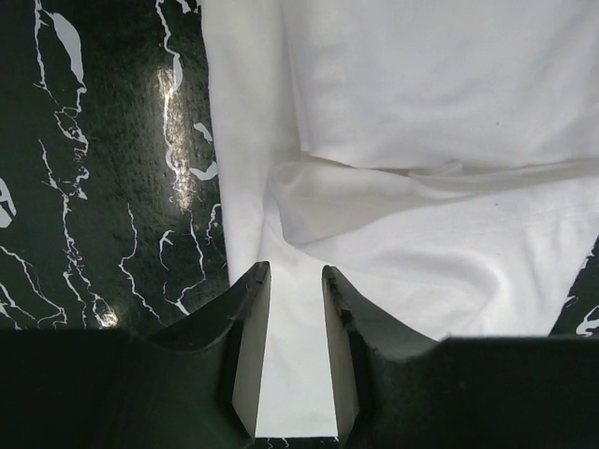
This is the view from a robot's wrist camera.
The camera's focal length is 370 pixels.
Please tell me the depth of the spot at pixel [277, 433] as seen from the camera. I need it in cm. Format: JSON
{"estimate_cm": 26.7}
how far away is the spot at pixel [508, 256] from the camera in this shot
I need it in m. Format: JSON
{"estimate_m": 0.200}
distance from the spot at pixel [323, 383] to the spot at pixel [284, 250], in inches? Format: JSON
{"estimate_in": 4.2}
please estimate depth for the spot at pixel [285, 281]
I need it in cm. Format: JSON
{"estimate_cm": 20.9}
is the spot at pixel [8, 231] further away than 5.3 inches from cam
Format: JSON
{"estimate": true}
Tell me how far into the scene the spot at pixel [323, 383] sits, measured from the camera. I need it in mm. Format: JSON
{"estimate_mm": 247}
